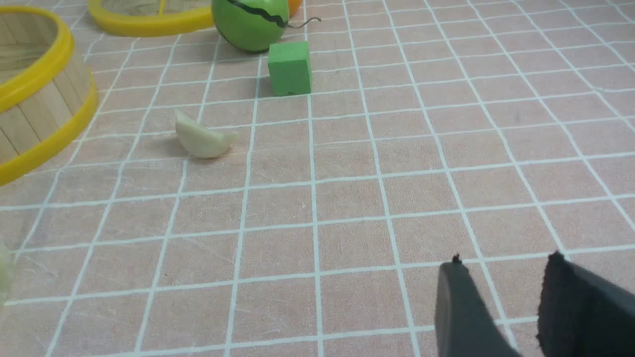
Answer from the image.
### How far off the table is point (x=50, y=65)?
60 mm

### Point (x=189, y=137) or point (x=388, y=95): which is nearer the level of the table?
point (x=388, y=95)

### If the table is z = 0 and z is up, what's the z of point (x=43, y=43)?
34 mm

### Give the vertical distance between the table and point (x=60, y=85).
43 mm

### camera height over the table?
222 mm

